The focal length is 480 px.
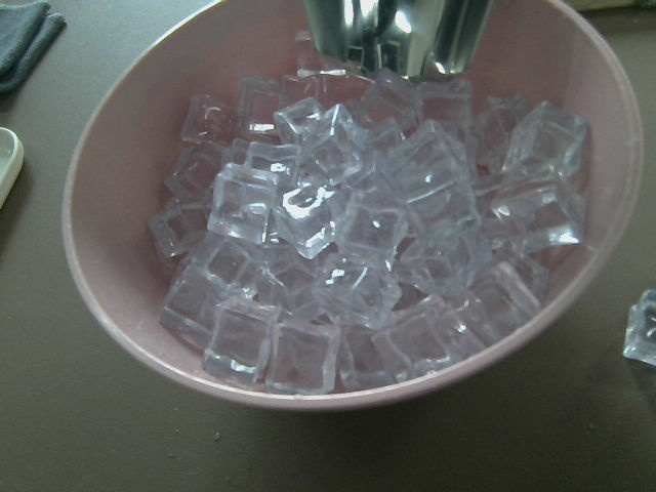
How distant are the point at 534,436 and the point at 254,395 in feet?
0.408

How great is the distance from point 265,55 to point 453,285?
143 millimetres

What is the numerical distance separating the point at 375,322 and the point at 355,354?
0.014 m

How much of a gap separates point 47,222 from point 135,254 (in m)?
0.147

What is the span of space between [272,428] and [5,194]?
0.251 m

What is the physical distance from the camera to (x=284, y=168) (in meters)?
0.198

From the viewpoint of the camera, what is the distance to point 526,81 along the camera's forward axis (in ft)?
0.610

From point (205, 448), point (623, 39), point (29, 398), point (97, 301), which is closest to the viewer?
point (97, 301)

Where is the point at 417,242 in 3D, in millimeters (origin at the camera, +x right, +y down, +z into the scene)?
(33, -2, 174)

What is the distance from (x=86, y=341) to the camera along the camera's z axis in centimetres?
25.8

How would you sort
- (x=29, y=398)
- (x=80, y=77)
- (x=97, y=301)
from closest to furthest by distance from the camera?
(x=97, y=301), (x=29, y=398), (x=80, y=77)

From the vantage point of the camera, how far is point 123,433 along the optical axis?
0.751 ft

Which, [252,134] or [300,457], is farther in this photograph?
[252,134]

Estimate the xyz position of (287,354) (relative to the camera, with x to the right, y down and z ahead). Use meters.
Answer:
(-0.014, 0.037, 0.168)

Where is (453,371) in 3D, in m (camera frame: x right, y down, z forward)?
(0.035, 0.034, 0.133)

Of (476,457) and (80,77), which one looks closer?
(476,457)

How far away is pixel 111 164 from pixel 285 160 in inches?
3.05

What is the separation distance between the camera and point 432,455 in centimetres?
19.9

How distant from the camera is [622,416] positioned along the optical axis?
0.193m

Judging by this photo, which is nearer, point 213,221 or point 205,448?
point 213,221

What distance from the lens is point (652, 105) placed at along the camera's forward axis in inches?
10.43

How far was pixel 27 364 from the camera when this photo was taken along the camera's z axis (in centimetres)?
25.8

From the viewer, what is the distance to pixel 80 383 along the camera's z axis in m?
0.246
